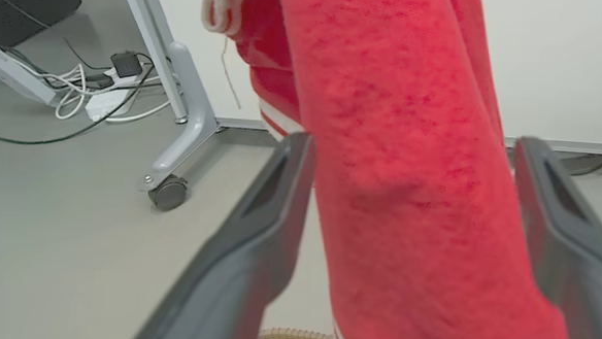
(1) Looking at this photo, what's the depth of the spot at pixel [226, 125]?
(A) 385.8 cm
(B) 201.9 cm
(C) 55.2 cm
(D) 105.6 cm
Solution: D
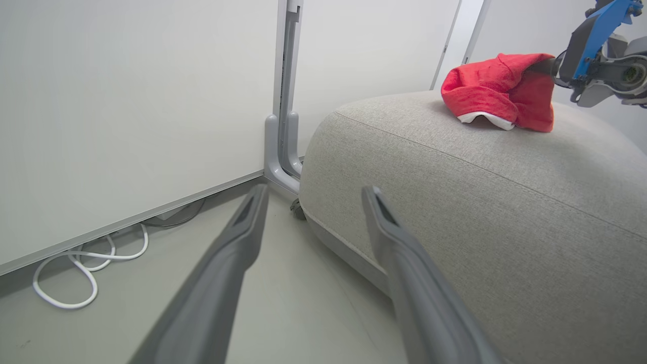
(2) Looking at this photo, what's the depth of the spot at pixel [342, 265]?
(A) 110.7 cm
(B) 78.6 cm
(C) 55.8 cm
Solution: C
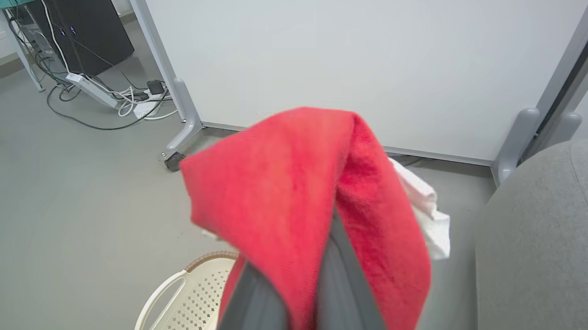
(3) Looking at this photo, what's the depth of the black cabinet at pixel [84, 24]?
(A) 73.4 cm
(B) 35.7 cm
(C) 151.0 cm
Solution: C
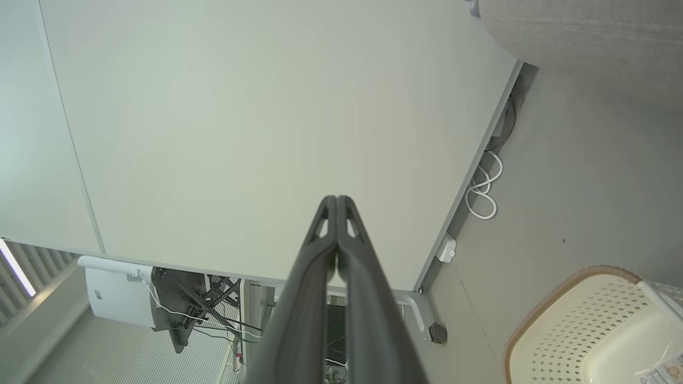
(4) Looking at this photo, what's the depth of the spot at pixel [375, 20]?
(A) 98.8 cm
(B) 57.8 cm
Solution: B
